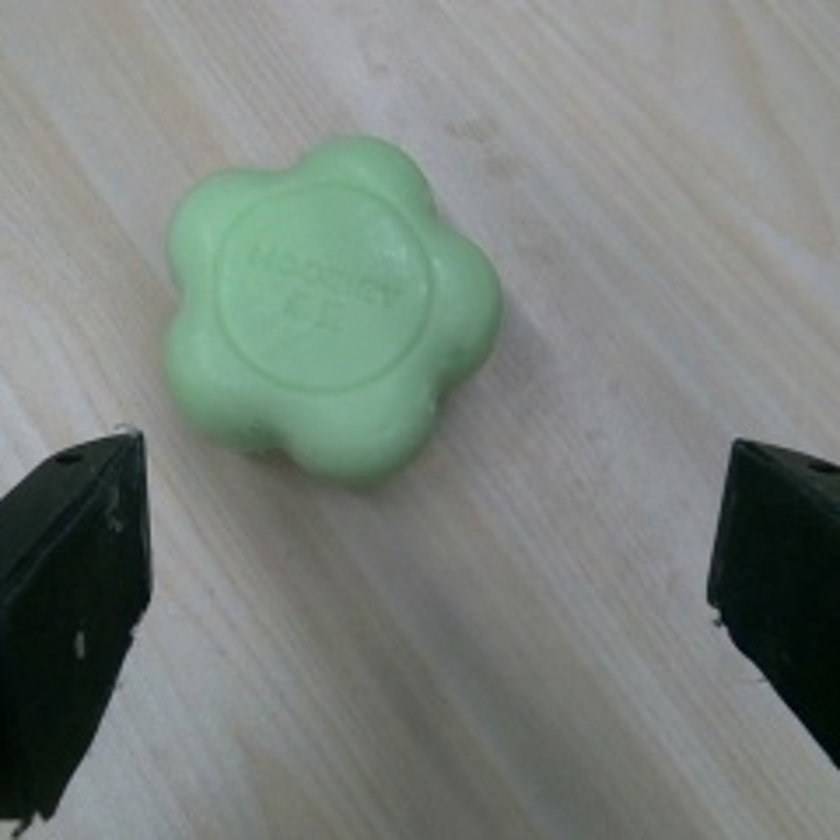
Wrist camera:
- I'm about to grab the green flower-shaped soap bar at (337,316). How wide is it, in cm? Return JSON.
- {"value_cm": 5.6}
